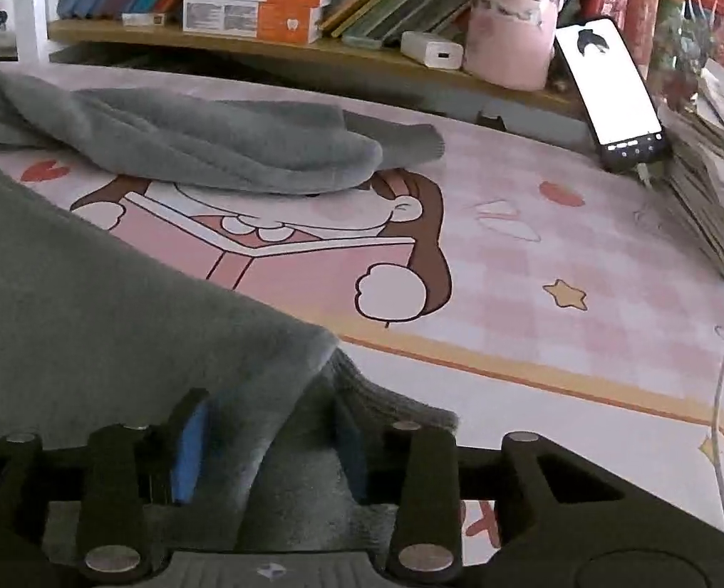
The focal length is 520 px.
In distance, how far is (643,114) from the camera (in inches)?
17.09

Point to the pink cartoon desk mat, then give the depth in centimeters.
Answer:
(571,302), 25.9 centimeters

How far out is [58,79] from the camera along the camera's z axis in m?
0.46

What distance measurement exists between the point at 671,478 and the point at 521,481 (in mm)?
146

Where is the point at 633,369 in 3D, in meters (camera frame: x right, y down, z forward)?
(0.129, 0.035, 0.224)

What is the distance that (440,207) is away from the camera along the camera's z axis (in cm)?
32.0

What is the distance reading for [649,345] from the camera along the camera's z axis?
0.793 feet

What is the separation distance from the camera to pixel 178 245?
0.24 meters

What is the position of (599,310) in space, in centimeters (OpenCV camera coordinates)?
(12.5, 0.9, 25.9)

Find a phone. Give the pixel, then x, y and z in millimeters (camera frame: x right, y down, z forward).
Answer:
(614, 89), at (252, -190, 446)

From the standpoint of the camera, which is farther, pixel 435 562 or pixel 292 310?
pixel 292 310

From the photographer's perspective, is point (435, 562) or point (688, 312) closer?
point (435, 562)

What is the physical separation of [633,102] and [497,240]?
276 millimetres

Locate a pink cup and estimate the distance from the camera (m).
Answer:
(514, 3), 0.413 m

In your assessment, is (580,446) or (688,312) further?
(688,312)

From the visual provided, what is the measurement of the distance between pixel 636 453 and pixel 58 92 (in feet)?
1.23

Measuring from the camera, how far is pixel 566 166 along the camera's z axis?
1.402 ft

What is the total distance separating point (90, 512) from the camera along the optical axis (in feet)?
0.20

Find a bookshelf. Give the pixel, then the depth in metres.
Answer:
(286, 52), 0.494 metres

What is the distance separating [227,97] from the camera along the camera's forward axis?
0.45m

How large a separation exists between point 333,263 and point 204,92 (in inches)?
11.30
